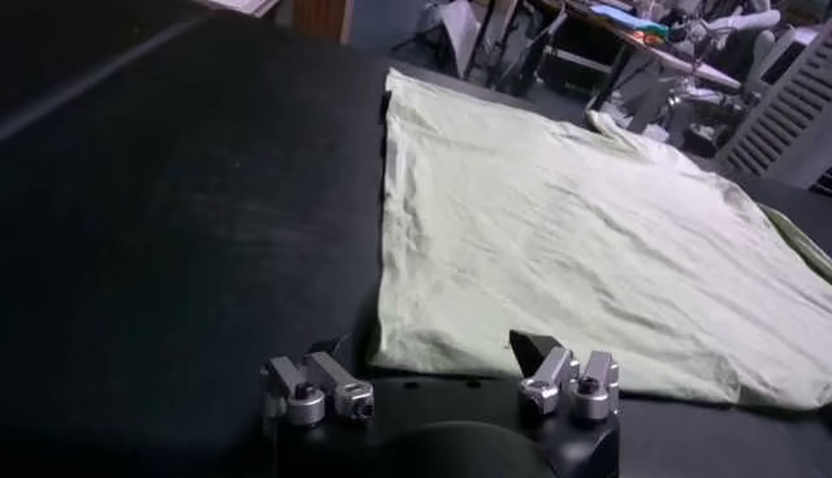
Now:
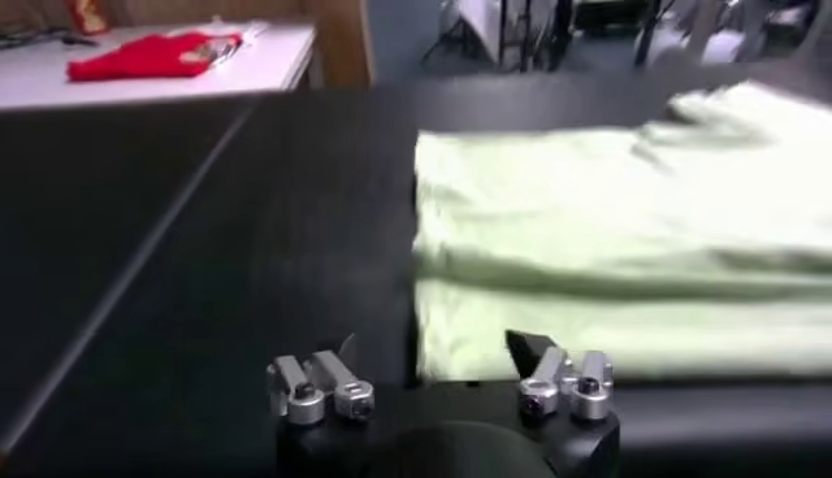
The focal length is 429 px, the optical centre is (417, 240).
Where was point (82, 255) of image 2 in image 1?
out of view
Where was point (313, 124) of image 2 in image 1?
[271, 59]
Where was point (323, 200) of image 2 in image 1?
[260, 141]
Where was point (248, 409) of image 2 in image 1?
[94, 359]
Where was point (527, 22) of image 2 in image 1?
[500, 52]
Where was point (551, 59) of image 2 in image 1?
[513, 93]
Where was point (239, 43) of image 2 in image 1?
out of view
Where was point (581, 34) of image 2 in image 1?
[543, 82]
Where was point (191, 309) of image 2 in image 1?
[52, 215]
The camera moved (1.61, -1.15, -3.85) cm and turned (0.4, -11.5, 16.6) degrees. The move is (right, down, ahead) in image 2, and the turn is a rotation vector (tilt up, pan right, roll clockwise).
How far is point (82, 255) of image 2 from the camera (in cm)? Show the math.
In image 1: out of view, so can't triangulate
Depth by eye ≈ 38.6 cm
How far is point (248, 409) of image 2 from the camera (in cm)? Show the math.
In image 1: (94, 359)
Lens distortion: small
Without the rotation = (94, 359) rotated by (-0.4, 11.5, -16.6) degrees = (252, 416)
Shift in y = 416 − 409 = 7 px, too small to triangulate
Depth by eye ≈ 25.8 cm
